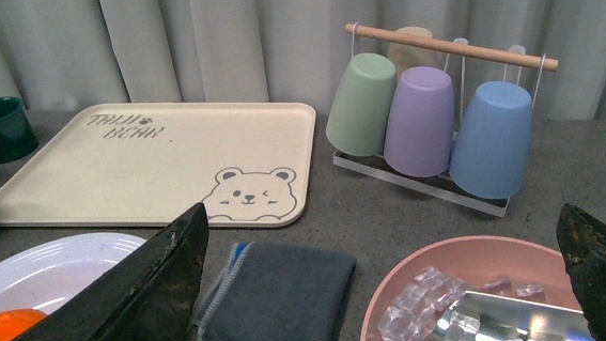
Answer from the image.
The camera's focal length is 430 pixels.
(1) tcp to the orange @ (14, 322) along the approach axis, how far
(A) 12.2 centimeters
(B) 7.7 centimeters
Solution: A
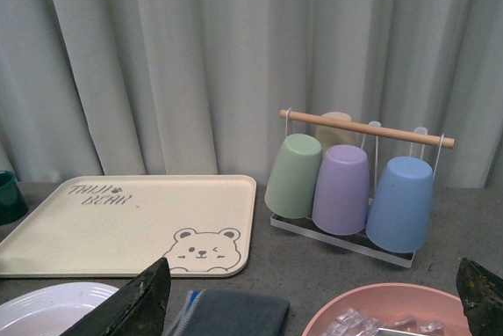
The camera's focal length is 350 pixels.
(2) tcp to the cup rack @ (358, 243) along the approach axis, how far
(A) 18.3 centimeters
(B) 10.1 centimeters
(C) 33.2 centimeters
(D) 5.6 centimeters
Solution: C
